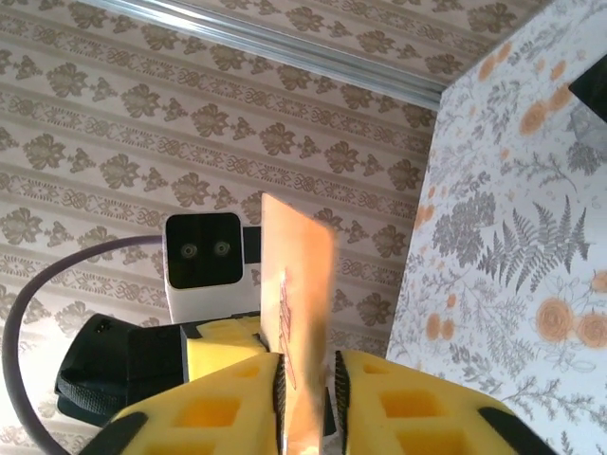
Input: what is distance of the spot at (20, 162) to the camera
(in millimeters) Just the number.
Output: 667
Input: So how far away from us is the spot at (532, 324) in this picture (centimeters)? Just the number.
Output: 36.0
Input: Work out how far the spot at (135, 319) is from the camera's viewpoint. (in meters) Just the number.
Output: 0.679
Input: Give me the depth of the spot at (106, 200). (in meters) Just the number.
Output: 0.685
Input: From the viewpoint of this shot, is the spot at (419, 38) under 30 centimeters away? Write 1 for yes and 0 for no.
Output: 0
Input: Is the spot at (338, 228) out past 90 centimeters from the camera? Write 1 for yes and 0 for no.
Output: 0
